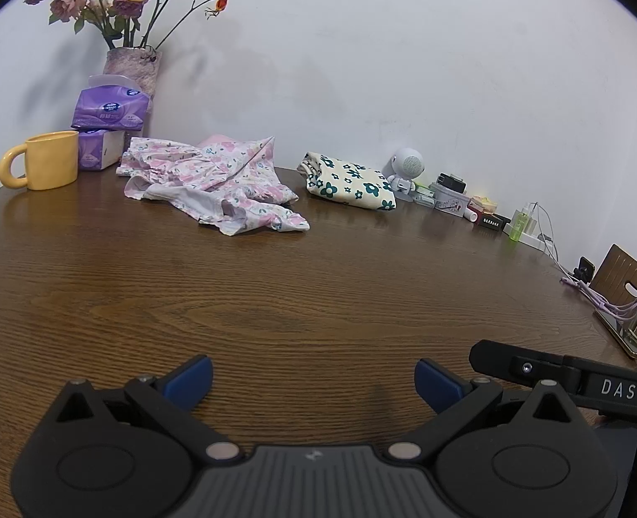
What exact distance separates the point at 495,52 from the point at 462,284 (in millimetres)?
809

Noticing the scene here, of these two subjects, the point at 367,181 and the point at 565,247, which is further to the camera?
the point at 565,247

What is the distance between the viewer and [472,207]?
815mm

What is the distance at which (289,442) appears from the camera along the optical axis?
0.128 meters

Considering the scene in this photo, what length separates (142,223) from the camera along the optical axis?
11.41 inches

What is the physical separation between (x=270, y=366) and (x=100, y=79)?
0.566 meters

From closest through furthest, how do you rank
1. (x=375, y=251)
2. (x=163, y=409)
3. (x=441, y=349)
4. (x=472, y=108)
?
(x=163, y=409), (x=441, y=349), (x=375, y=251), (x=472, y=108)

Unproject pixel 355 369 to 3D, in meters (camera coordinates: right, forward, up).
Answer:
(0.024, 0.185, -0.069)

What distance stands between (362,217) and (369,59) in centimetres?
45.8

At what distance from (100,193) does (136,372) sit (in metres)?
0.325

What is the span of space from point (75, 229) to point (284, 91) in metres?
0.569

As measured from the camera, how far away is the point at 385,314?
252mm

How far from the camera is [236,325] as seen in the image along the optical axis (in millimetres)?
194

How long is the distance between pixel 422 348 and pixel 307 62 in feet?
2.233

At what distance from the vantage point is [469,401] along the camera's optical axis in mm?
74

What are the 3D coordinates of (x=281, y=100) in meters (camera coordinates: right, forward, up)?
(-0.086, 0.662, 0.376)

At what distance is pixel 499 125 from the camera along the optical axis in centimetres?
77.8

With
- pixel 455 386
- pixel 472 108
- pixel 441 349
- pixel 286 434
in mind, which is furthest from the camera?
pixel 472 108

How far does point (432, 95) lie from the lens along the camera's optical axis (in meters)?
0.714

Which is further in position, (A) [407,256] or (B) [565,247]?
(B) [565,247]

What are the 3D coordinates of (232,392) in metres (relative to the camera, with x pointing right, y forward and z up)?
(-0.045, 0.146, -0.069)

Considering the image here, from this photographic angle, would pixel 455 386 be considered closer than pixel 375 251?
Yes

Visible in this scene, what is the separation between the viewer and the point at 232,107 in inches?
25.40
